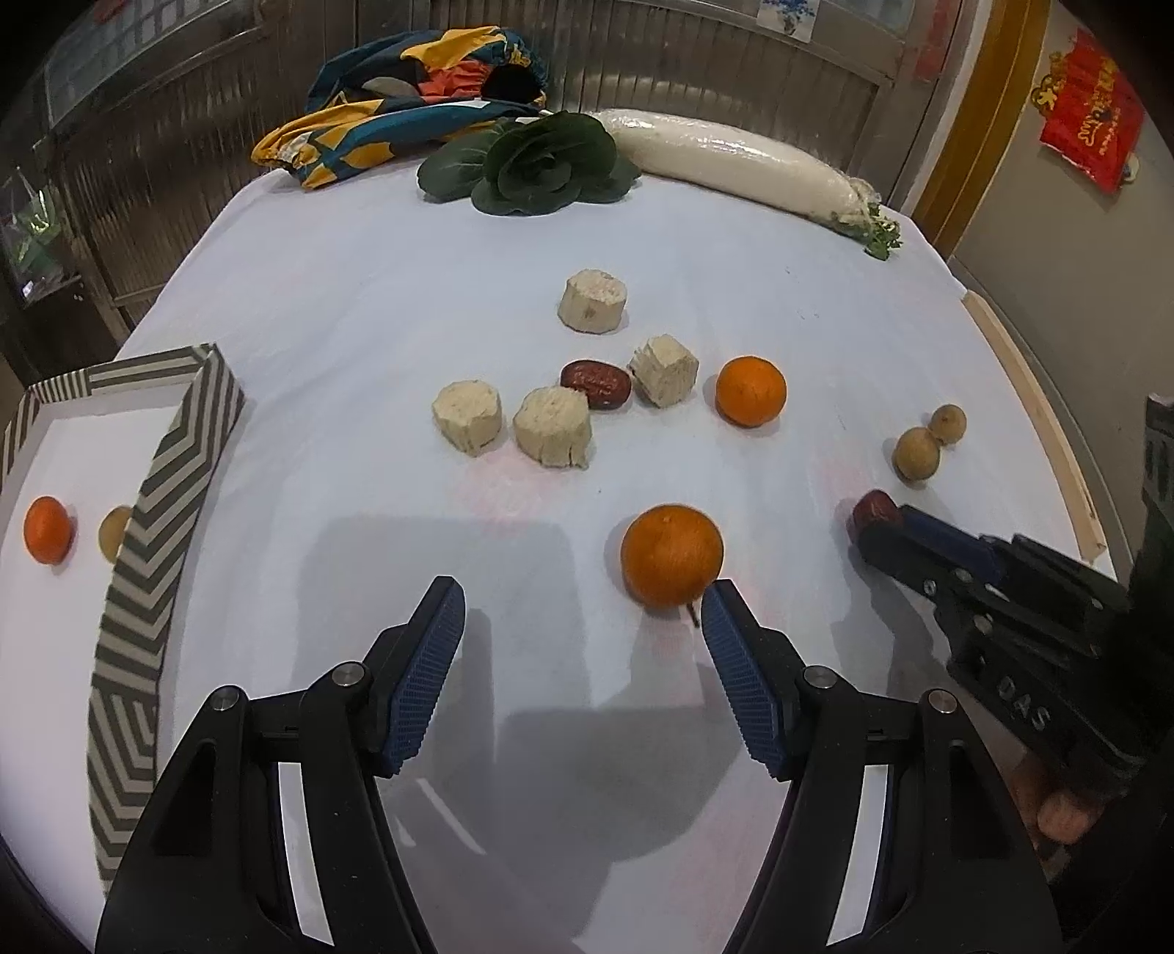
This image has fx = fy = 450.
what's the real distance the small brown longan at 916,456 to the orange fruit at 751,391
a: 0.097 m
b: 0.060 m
a
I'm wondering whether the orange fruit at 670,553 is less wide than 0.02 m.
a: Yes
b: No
b
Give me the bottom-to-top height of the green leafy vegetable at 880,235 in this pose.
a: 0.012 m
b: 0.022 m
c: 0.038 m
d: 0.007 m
c
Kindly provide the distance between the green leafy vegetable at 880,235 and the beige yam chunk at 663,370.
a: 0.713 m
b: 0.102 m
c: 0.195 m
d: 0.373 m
d
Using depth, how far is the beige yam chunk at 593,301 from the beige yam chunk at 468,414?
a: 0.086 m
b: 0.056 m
a
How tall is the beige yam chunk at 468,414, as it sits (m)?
0.016 m
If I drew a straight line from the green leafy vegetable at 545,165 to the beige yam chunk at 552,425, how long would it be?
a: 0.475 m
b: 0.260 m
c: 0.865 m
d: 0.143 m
b
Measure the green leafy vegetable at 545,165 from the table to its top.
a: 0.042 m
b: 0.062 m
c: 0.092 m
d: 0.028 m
b
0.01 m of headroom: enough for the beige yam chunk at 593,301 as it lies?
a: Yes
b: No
b
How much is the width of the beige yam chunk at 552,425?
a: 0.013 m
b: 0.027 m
b
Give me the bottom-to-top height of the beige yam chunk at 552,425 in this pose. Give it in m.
0.018 m
